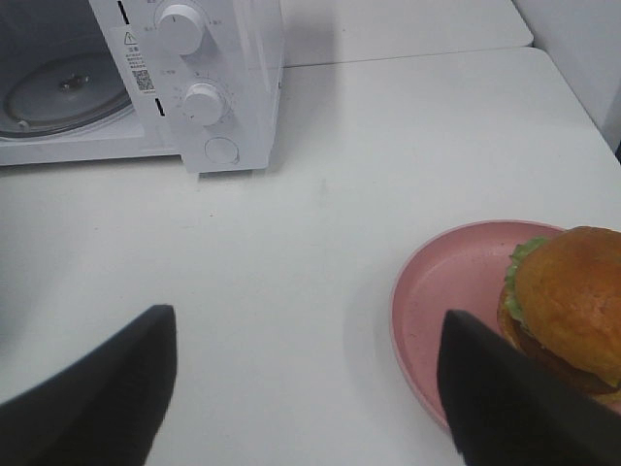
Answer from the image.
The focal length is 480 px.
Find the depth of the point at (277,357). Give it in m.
0.391

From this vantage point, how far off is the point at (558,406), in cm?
8.4

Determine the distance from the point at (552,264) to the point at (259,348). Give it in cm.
23.0

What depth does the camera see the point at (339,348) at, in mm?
392

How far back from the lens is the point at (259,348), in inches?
15.7

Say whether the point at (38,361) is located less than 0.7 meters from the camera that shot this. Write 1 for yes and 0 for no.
1

